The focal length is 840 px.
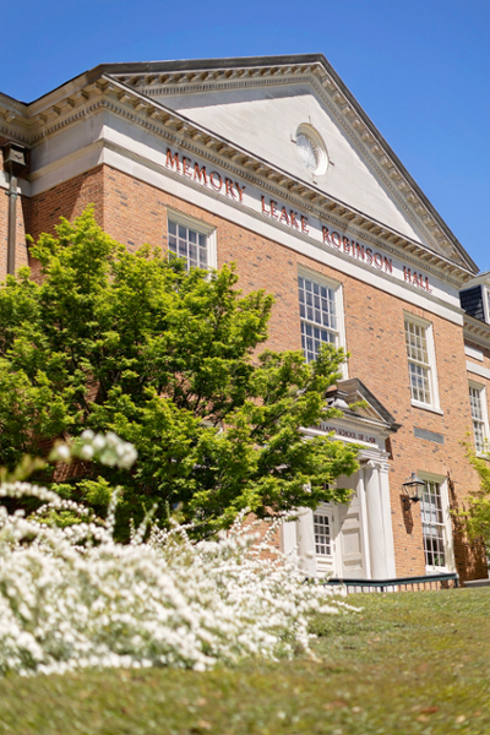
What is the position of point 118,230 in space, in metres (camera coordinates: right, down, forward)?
(-2.28, -2.45, 15.06)

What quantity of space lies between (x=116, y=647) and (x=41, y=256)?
27.3 ft

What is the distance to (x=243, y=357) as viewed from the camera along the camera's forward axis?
12422 mm

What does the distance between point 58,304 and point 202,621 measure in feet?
24.4

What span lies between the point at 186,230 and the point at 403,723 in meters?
13.3

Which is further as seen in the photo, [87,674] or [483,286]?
[483,286]

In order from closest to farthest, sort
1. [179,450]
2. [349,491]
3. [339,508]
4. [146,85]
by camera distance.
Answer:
1. [179,450]
2. [349,491]
3. [146,85]
4. [339,508]

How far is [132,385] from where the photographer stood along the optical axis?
12281mm

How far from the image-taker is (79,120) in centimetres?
1591

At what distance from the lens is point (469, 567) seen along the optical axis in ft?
72.5

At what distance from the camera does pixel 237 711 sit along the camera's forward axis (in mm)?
4203

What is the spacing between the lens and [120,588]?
5.54 m

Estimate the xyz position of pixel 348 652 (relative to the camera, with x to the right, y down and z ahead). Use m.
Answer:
(0.88, 2.42, 7.13)

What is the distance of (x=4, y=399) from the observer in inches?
445

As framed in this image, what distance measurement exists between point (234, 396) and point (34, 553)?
23.0ft

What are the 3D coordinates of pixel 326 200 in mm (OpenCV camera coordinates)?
(1971, -4045, 20281)

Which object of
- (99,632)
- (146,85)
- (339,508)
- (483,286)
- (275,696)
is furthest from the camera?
(483,286)

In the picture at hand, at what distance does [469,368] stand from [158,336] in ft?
58.5

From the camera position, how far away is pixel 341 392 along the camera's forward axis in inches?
741

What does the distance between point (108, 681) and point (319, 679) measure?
1469 millimetres

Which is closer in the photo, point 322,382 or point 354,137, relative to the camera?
point 322,382

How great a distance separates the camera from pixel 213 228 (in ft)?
57.0

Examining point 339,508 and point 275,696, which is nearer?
point 275,696
